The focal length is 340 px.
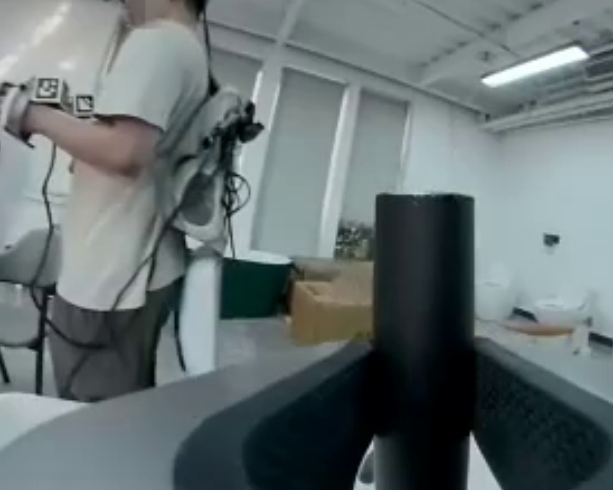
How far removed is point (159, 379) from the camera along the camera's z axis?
2007 mm

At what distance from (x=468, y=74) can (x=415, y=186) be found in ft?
4.97

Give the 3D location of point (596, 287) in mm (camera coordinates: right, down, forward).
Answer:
(2863, 588, 2679)

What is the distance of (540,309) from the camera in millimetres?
2661

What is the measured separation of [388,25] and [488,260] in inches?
127.98

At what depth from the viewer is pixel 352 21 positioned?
2828 millimetres

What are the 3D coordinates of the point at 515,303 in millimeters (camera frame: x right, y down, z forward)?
(2471, 817, 3652)

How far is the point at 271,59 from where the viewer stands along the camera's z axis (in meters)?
3.40

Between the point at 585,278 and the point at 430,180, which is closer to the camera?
the point at 585,278

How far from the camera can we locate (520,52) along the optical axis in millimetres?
2406

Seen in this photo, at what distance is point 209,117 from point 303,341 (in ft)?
6.53

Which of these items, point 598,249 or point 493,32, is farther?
point 598,249

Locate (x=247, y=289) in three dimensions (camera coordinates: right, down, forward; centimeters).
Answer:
(-50.5, 38.1, 303.8)

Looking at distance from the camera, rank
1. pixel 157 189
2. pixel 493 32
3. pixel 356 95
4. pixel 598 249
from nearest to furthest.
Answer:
pixel 157 189
pixel 493 32
pixel 598 249
pixel 356 95

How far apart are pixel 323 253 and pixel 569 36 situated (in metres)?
3.34

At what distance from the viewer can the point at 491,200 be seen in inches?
163.05

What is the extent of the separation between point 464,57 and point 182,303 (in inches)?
124.83

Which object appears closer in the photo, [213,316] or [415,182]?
[213,316]

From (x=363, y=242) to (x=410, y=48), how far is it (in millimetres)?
2275

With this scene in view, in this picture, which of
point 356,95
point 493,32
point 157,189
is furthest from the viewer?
point 356,95

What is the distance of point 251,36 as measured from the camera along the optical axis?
329.8 centimetres

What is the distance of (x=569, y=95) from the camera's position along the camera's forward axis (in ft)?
8.58

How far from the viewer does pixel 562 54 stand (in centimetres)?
181.6
